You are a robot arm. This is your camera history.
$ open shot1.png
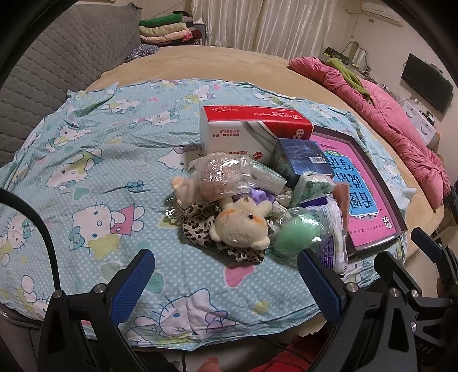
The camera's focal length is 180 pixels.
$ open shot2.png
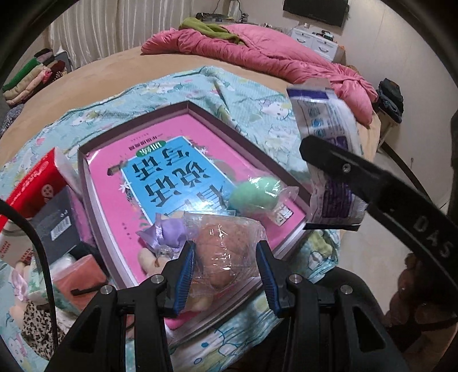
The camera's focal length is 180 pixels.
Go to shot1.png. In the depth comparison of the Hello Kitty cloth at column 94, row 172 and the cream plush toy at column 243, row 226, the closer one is the cream plush toy.
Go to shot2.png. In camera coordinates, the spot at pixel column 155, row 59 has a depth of 59 centimeters.
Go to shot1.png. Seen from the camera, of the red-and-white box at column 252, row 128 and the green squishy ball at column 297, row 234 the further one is the red-and-white box.
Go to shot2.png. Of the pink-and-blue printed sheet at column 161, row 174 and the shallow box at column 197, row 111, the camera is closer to the pink-and-blue printed sheet.
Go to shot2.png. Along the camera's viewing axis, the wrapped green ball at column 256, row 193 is 18 centimeters out.
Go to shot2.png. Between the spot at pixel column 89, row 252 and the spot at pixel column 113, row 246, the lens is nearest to the spot at pixel column 89, row 252.
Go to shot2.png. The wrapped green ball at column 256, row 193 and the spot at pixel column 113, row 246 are 17 centimeters apart.
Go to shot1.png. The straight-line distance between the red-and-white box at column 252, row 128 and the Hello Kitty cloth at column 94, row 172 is 26 centimeters.
